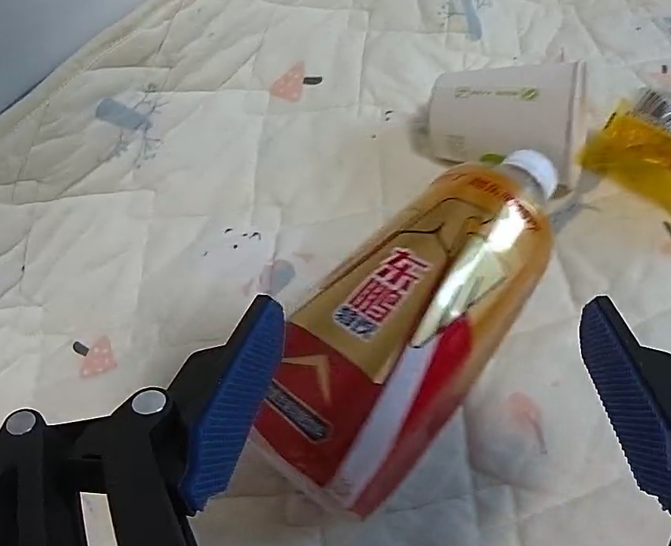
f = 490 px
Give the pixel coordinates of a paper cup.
507,120
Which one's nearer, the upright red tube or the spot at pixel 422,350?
Upright red tube not found
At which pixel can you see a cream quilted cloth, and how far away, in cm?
270,46, 29.4 centimeters
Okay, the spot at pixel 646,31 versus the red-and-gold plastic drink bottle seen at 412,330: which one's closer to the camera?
The red-and-gold plastic drink bottle seen at 412,330
